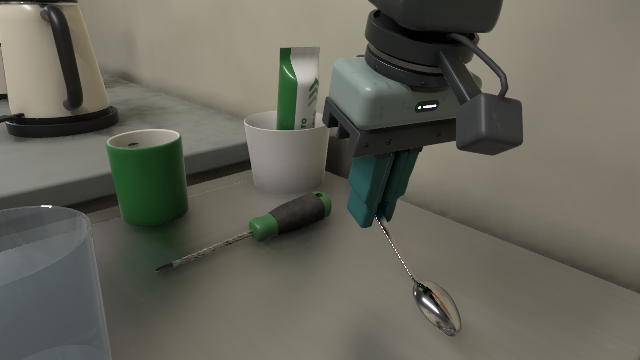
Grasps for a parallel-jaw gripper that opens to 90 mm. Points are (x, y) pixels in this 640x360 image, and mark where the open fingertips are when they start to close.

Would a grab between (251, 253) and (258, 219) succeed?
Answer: Yes

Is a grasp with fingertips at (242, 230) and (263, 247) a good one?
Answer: Yes

